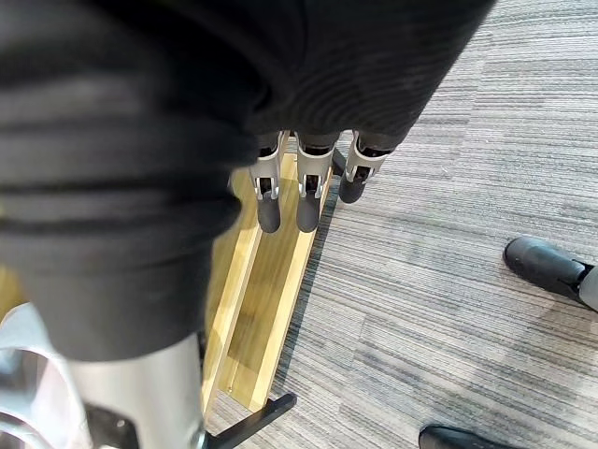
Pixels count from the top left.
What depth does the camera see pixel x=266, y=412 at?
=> 55.2 centimetres
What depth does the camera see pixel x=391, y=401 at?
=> 53.7 centimetres
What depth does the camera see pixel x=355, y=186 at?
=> 16.0 centimetres
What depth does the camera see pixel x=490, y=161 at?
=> 50.5 centimetres
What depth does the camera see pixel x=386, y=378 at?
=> 54.8 centimetres
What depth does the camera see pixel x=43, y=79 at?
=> 3.2 centimetres
